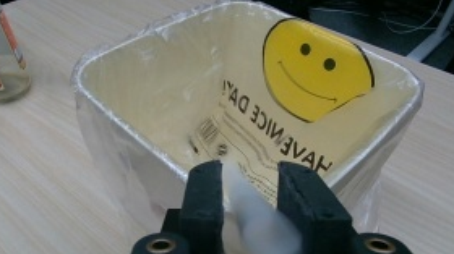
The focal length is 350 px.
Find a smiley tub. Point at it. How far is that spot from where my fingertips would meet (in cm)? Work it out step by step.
Where the fingertips would meet: pixel (246, 186), depth ≈ 11.2 cm
Smiley tub: pixel (237, 84), depth ≈ 30.3 cm
Ahead = object depth − fingertip depth = 30.3 − 11.2 = 19.1 cm
Right of the fingertips ≈ 0.8 cm
Down from the fingertips ≈ -7.6 cm
Straight-line distance = √(ahead² + right² + down²) = √(19.1² + 0.8² + (-7.6)²) = 20.6 cm
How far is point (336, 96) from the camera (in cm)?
24.5
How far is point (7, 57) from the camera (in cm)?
37.6
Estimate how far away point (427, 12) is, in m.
1.897
